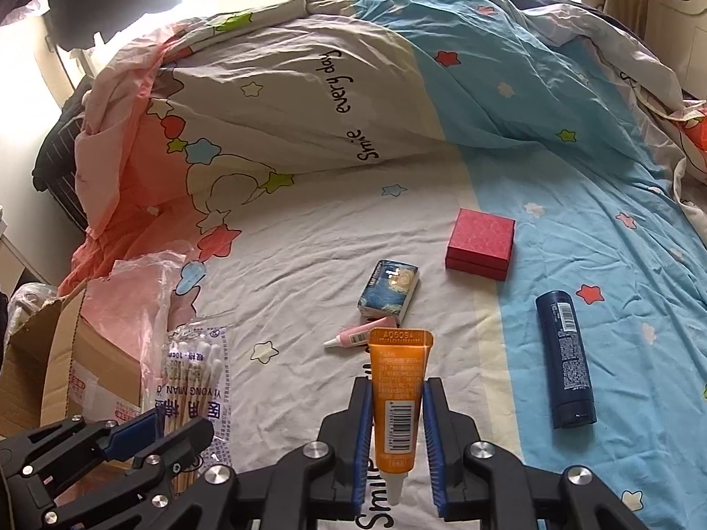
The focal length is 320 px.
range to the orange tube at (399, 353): 119 millimeters
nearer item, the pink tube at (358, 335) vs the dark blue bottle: The dark blue bottle
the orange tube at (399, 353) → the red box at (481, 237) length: 256 millimeters
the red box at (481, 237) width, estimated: 67 millimeters
